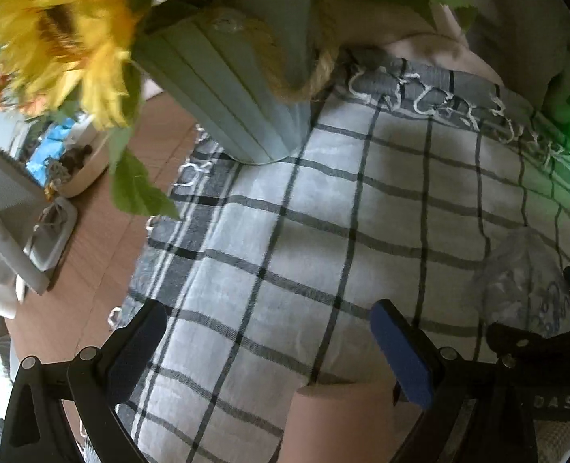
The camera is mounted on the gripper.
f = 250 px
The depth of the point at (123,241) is 24.8 cm.
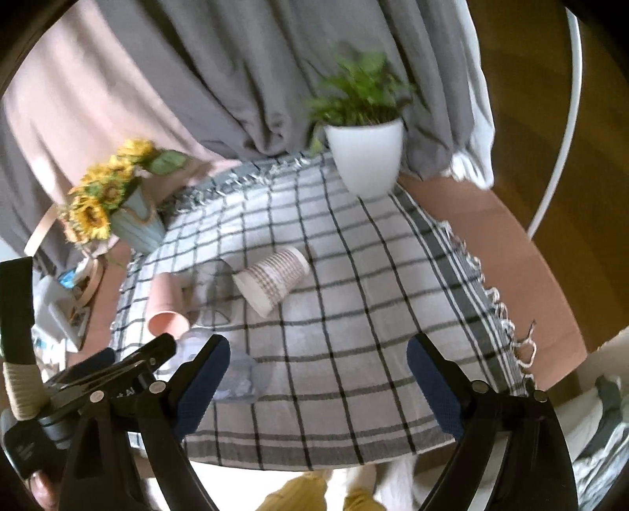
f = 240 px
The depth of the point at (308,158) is 55.6 cm.
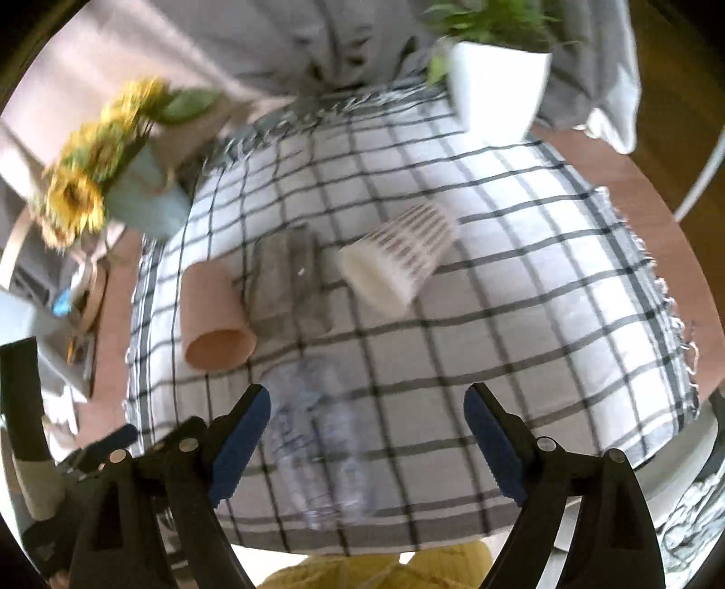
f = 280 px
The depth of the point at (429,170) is 31.3 cm.
